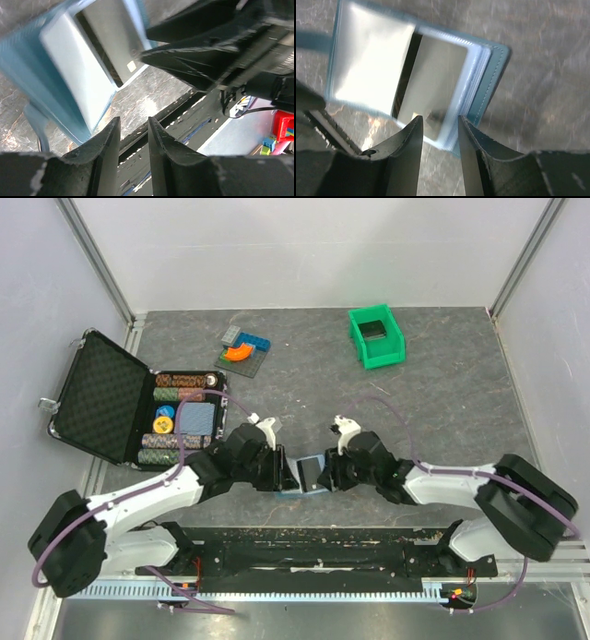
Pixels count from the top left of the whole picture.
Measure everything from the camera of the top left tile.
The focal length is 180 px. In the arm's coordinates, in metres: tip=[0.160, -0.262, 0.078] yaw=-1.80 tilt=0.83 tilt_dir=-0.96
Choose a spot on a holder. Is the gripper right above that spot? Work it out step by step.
Holder: pixel (62, 81)
Where the gripper would land: (104, 103)
Offset right in the image ~ -0.039 m
Offset up in the image ~ 0.029 m
Image right, in the arm's axes = (cos(yaw), sin(yaw)) = (cos(-1.80), sin(-1.80)) = (-0.227, -0.974)
Image up, in the arm's axes = (-sin(yaw), cos(yaw)) = (0.974, -0.227)
Move = offset right * image right + offset up * image up = -0.039 * (-0.227, -0.974) + 0.029 * (0.974, -0.227) = (0.037, 0.031) m
New position = tip + move = (0.160, -0.262) + (0.037, 0.031) = (0.197, -0.231) m
Length of the move = sqrt(0.037**2 + 0.031**2) = 0.048 m
Lined up (within 0.02 m)? 0.048 >= 0.02, so no
